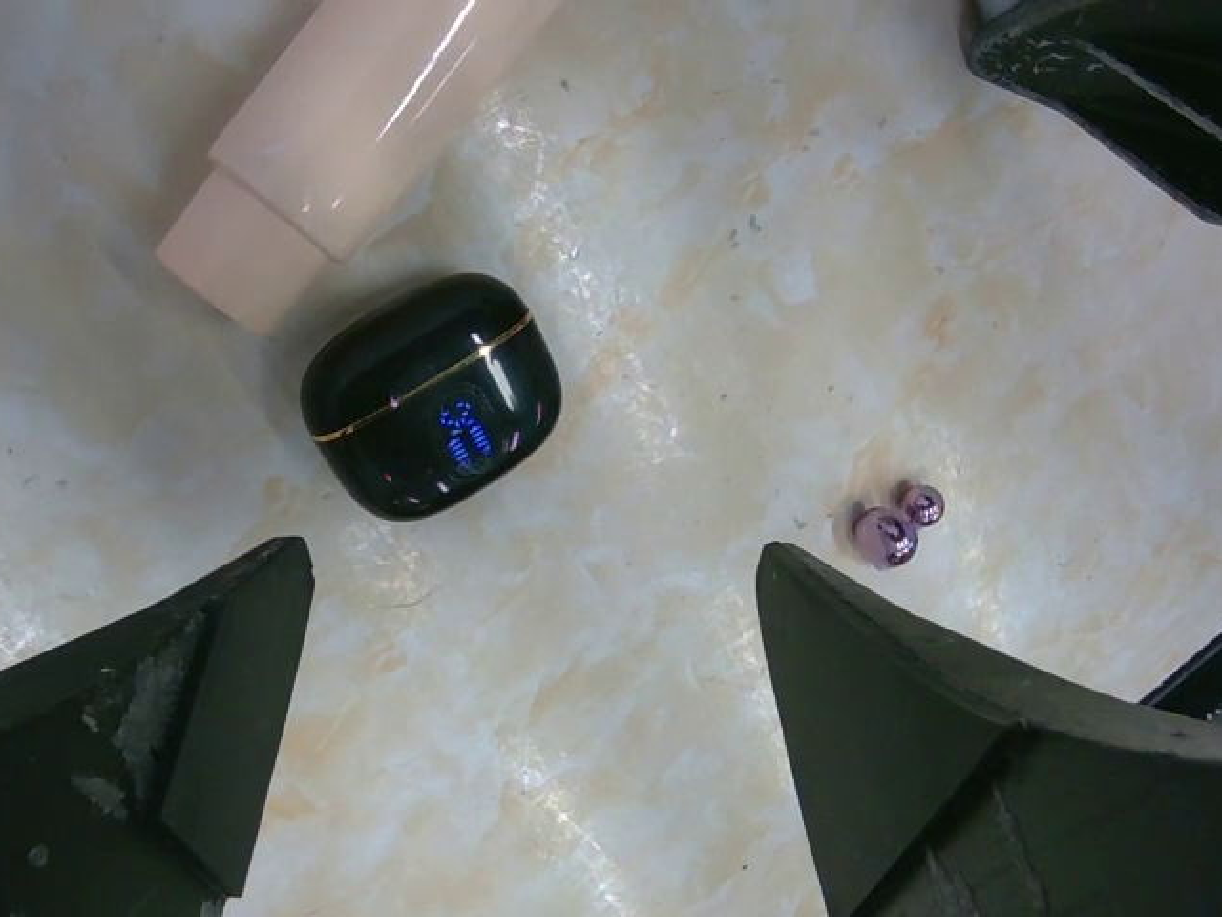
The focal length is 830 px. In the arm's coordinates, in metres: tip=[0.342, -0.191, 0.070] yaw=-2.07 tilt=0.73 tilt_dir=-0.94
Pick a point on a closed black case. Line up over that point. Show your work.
Closed black case: pixel (432, 396)
Spot straight below the gripper: (471, 513)
Gap right in the picture ≈ -0.010 m
Gap up in the picture ≈ 0.026 m
Picture right, in the arm's axes = (cos(yaw), sin(yaw)) = (cos(-2.07), sin(-2.07)) = (-0.479, -0.878)
Picture up, in the arm's axes = (-sin(yaw), cos(yaw)) = (0.878, -0.479)
Move = gap right × picture right + gap up × picture up = -0.010 × (-0.479, -0.878) + 0.026 × (0.878, -0.479) = (0.028, -0.004) m
Target = tip + move = (0.342, -0.191) + (0.028, -0.004) = (0.370, -0.195) m
Length of the move = √(0.028² + (-0.004)²) = 0.028 m
Lined up before the move (within 0.02 m)? 0.028 ≥ 0.02, so no
